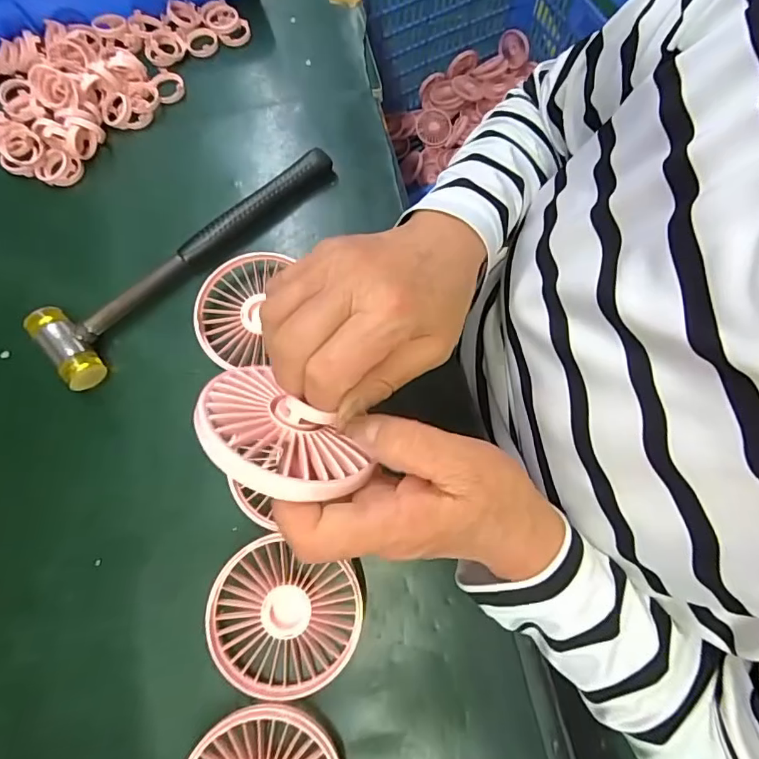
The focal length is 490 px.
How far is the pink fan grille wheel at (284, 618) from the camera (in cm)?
29.5
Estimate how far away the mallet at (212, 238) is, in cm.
36.6
